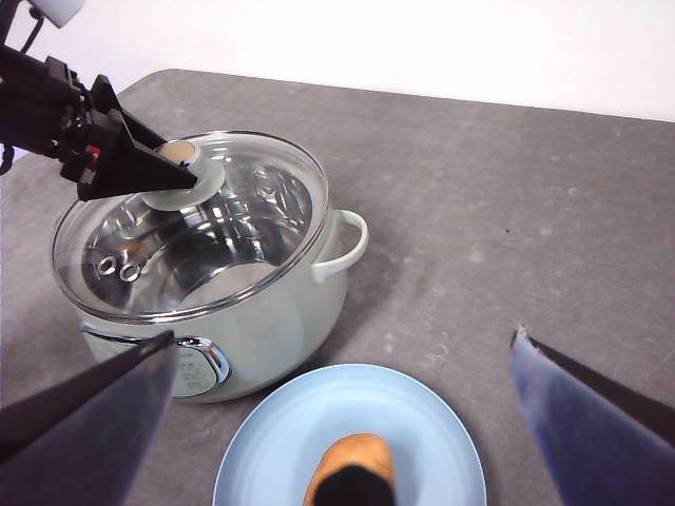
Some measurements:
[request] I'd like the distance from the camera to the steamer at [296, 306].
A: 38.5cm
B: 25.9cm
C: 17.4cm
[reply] A
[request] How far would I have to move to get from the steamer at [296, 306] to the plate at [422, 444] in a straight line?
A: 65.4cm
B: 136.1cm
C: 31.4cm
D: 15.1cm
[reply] D
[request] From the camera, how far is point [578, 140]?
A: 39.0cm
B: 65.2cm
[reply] B
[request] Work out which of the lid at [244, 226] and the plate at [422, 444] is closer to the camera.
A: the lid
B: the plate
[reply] B
